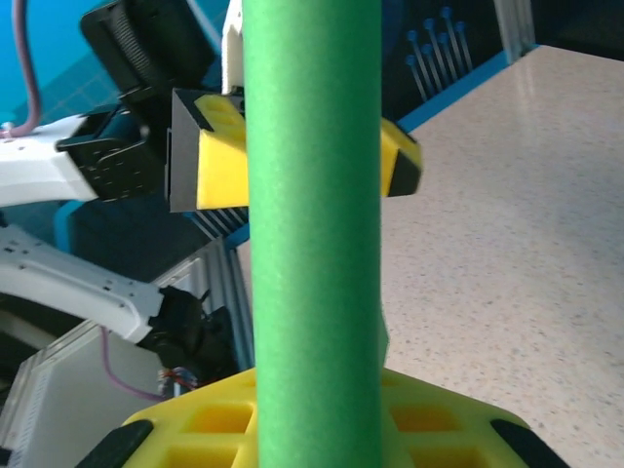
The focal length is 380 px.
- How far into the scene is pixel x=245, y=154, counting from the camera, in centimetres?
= 15.2
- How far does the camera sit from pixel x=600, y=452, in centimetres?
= 31.2
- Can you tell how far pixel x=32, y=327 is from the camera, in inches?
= 34.0
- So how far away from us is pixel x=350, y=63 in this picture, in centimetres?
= 4.7
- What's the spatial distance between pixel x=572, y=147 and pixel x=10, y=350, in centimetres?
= 118.9
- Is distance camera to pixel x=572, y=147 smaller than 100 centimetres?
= yes
